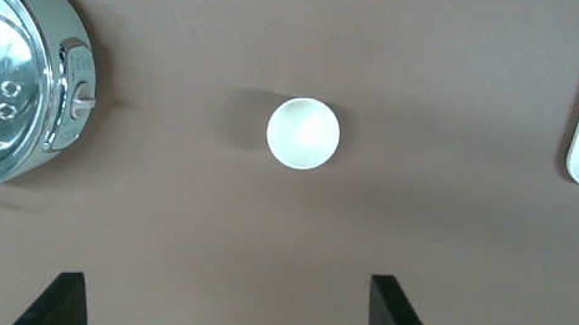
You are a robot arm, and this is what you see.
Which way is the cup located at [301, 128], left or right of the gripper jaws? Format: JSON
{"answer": "right"}
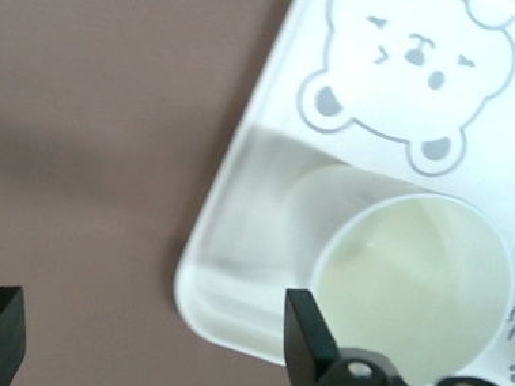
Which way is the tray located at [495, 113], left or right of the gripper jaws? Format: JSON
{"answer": "right"}
